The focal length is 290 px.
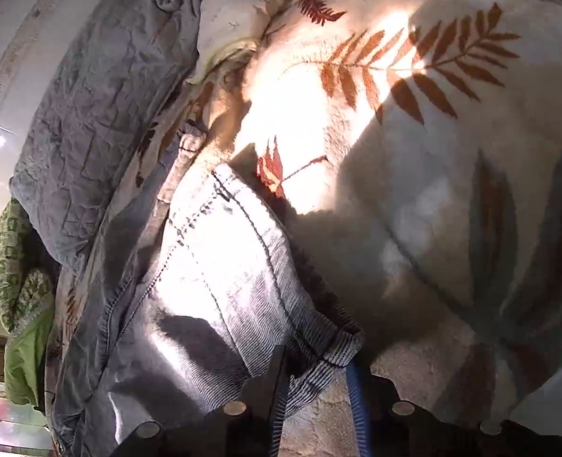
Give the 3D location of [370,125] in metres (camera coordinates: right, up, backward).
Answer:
(0.054, 0.066, -0.169)

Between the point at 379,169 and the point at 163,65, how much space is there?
1.436 feet

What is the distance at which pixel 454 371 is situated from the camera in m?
0.097

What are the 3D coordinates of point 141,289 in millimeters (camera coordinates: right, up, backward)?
(-133, -52, -249)

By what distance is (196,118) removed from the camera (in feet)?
1.235

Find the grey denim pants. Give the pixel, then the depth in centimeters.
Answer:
[197, 284], 20.1 centimeters

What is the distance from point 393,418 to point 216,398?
0.123 m

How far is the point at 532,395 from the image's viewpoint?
0.241ft

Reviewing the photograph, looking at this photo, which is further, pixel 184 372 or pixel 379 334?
pixel 184 372

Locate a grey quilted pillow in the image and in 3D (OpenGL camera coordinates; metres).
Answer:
(112, 100), at (-0.295, 0.233, -0.408)

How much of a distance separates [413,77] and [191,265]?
20.4 cm

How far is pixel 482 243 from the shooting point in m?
0.107

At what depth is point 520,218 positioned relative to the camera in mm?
99

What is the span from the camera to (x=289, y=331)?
5.05 inches

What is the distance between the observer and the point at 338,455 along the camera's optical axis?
0.363 feet

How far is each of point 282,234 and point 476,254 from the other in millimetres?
102

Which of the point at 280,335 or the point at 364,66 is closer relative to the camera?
the point at 280,335

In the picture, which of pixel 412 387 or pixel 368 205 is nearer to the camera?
pixel 412 387

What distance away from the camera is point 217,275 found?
0.616ft
